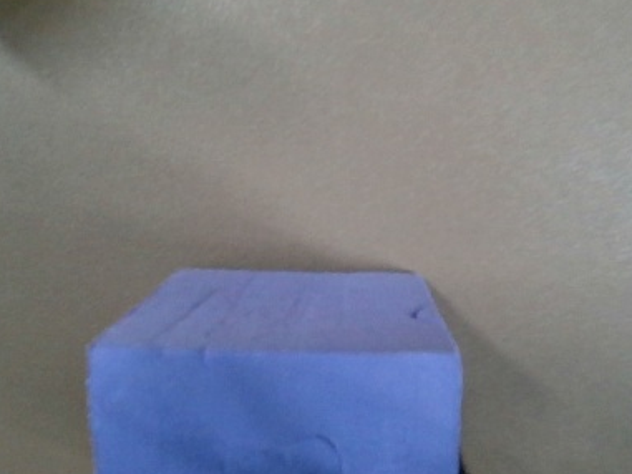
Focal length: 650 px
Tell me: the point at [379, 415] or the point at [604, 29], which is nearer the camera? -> the point at [379, 415]
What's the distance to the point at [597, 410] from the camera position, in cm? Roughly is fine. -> 16 cm
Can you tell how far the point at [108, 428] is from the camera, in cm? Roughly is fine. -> 11 cm
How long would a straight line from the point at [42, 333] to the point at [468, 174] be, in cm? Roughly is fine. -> 12 cm
